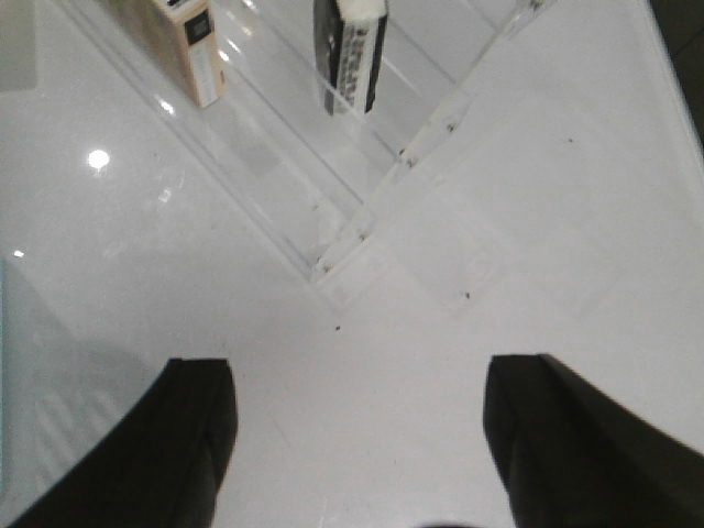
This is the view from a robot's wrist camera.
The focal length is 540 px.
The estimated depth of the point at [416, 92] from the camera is 39.9 cm.
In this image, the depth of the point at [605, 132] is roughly 40.4 cm.
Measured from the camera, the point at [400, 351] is 33.9 cm away.
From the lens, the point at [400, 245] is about 36.1 cm away.
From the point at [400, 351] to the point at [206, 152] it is 18.5 cm.
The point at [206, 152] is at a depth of 36.8 cm.
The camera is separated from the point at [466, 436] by 32.7 cm.
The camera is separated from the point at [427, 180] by 37.7 cm.
